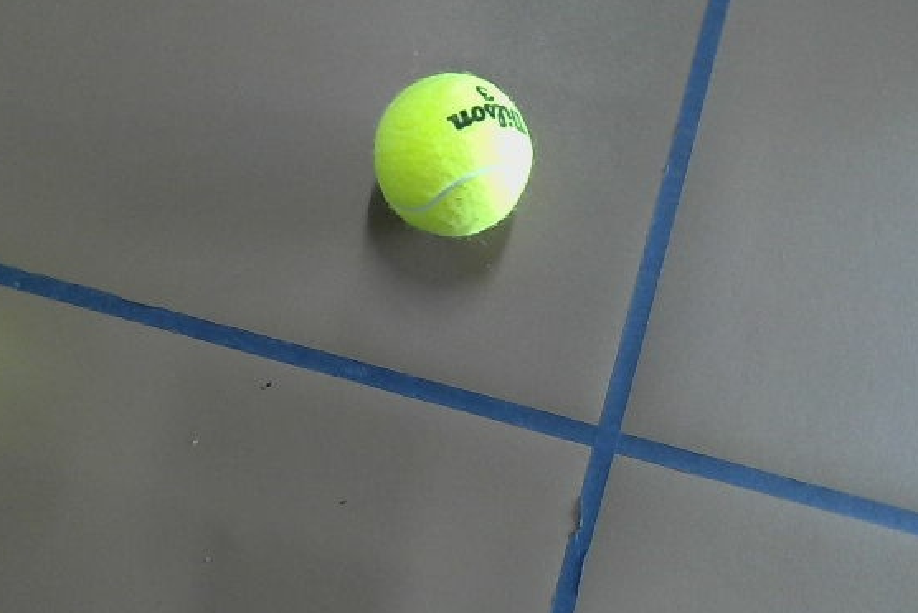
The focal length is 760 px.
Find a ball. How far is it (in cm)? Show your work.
Pixel: (453, 144)
Edges: (453, 73), (453, 235)
Size in the image = 235 - 73 = 162 px
Actual size: about 6.5 cm
Distance = focal length * actual size / size in the image = 760 * 6.5 / 162 = 30.5 cm
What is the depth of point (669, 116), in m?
0.367
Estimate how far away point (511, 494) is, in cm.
35.3
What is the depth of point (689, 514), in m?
0.350
